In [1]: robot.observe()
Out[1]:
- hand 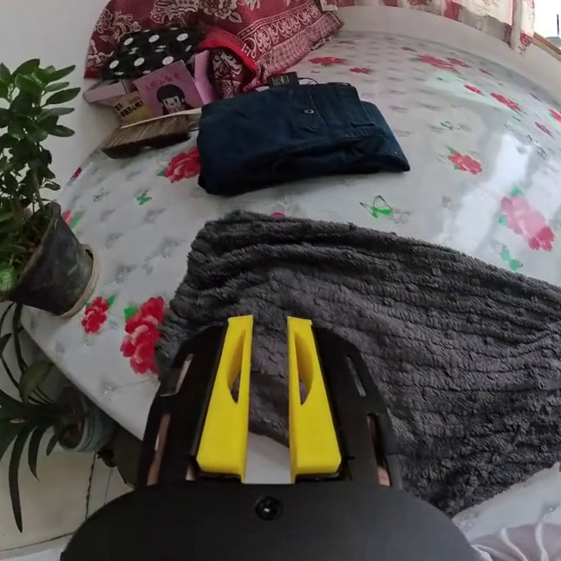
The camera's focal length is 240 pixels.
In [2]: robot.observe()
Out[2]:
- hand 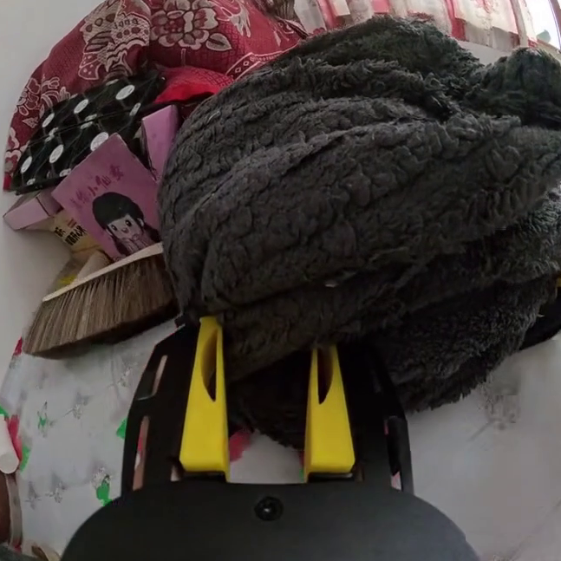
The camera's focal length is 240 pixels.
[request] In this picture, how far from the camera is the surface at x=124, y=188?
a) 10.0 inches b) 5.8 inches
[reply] a
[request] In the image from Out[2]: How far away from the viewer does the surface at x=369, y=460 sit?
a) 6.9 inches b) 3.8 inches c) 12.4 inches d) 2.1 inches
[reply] d
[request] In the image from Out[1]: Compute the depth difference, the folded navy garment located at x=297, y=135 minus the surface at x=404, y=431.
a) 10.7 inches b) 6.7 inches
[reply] b
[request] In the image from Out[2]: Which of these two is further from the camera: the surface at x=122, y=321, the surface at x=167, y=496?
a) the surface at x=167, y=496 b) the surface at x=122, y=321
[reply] b
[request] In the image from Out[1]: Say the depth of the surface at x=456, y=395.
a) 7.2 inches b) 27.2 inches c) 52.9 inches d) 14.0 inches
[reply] a
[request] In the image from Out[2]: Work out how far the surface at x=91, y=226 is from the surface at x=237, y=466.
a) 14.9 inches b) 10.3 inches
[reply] a
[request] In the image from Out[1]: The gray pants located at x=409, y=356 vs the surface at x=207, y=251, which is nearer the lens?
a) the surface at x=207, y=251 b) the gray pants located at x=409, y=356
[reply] b
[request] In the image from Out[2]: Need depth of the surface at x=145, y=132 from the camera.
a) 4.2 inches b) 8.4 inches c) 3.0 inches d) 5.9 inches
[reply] b
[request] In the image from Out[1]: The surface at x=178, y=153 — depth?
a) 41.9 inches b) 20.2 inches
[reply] b
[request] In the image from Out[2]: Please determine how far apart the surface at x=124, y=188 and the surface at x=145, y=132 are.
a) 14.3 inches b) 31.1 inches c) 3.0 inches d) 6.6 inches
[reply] c
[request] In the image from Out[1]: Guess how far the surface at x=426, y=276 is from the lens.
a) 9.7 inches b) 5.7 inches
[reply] a
